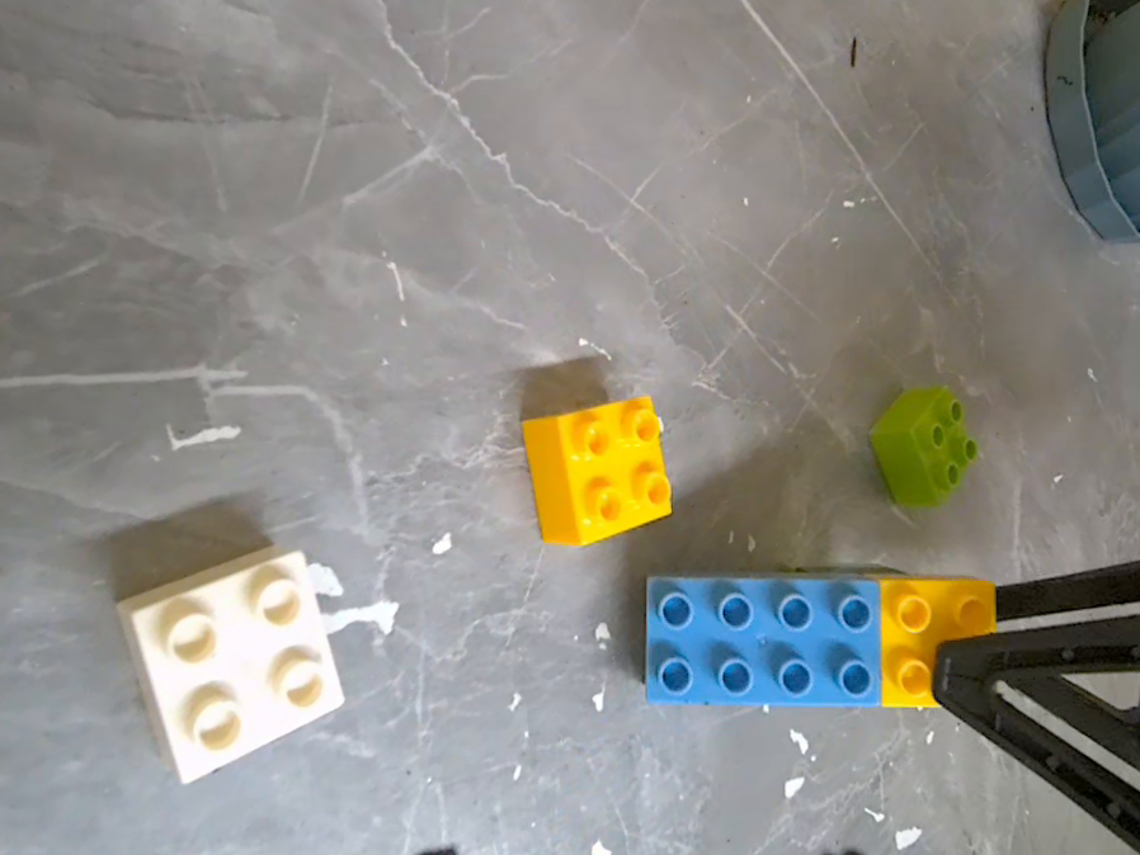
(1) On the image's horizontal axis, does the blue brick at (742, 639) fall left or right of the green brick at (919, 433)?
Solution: left
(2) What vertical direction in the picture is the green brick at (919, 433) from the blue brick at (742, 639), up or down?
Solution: up
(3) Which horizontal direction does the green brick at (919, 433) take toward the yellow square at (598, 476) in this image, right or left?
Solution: left
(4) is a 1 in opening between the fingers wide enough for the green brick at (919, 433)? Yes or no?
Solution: no
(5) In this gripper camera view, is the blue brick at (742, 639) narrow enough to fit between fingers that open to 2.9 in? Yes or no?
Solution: yes
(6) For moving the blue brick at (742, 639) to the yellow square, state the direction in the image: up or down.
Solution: up
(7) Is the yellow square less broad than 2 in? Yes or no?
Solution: yes
